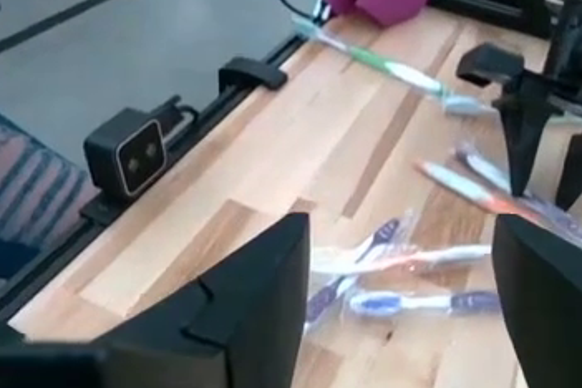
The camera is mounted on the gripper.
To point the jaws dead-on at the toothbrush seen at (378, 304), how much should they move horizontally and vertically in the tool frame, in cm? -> Move the gripper 0.6 centimeters right and 15.5 centimeters down.
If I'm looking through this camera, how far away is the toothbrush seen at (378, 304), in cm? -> 33.3 centimeters, roughly.
